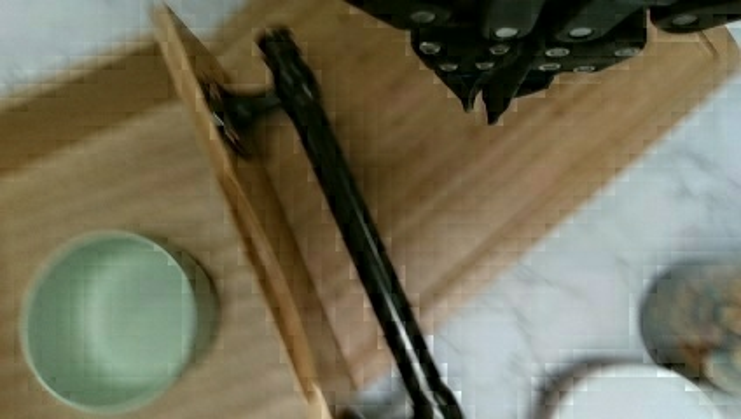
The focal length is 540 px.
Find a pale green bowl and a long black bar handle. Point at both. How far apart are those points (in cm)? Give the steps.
Pale green bowl: pixel (119, 313), depth ≈ 38.4 cm
Long black bar handle: pixel (430, 395), depth ≈ 30.9 cm
Gap in the image plane ≈ 21.6 cm
Depth gap = 38.4 - 30.9 = 7.5 cm
Straight-line distance = √(gap in the image plane² + depth gap²) = √(21.6² + 7.5²) = 22.9 cm
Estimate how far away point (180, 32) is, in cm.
33.7
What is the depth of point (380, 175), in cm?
40.3
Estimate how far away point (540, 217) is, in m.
0.394
